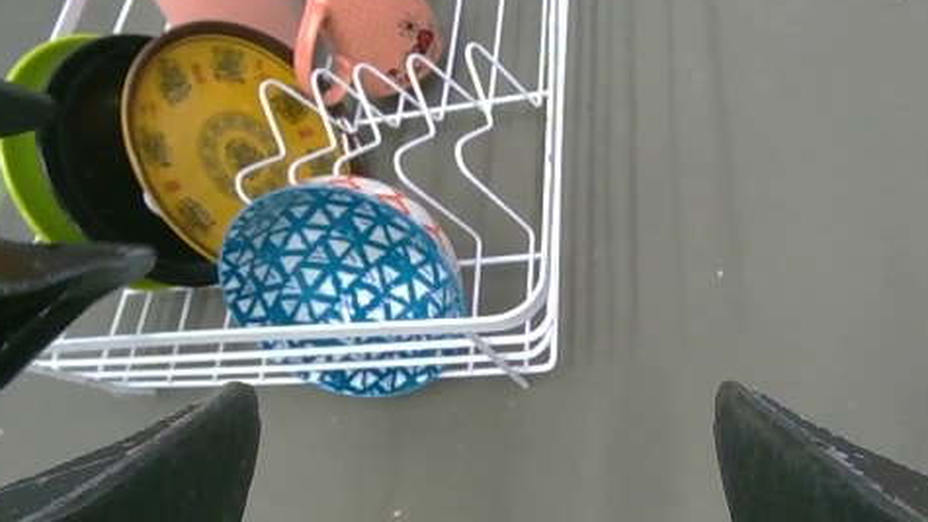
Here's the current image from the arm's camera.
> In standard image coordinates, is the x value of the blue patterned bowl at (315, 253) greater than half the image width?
No
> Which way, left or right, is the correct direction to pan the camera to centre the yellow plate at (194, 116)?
Left
